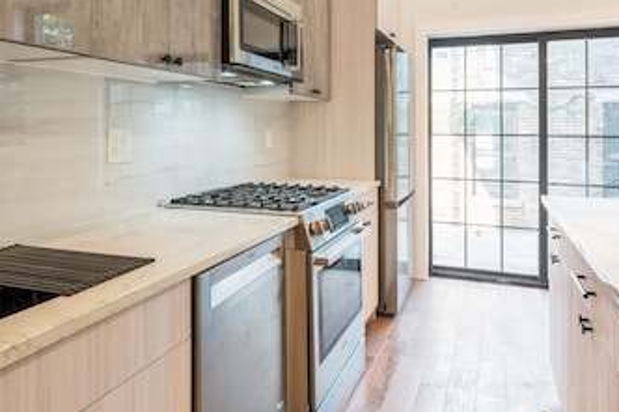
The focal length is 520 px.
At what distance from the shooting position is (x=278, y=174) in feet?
10.5

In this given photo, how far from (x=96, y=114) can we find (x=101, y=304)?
951 millimetres

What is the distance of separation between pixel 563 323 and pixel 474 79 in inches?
97.0

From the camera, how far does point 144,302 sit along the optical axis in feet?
3.73

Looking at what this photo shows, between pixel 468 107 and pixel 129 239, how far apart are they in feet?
10.8

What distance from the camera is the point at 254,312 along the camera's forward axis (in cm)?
162

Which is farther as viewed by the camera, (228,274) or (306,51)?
(306,51)

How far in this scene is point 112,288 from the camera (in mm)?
1080

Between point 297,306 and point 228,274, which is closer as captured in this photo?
point 228,274

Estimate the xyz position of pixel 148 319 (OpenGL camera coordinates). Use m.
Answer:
(-0.35, -0.24, -1.15)

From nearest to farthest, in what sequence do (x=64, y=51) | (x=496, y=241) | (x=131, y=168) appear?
(x=64, y=51)
(x=131, y=168)
(x=496, y=241)

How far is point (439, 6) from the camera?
3.96m

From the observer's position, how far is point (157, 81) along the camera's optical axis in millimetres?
1943

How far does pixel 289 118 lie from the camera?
3.33m

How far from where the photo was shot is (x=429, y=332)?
3297 mm

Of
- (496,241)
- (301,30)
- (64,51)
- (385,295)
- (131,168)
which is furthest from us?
(496,241)

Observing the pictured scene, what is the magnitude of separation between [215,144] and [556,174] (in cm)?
281

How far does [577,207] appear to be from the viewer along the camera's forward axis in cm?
232

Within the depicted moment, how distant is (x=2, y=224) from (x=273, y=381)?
3.19ft

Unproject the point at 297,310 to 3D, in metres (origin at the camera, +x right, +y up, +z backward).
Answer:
(-0.05, -0.36, -1.93)

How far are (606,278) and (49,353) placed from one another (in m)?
1.22

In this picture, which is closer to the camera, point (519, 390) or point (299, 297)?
point (299, 297)

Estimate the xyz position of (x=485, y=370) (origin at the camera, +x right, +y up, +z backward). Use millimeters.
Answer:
(889, -815, -2822)
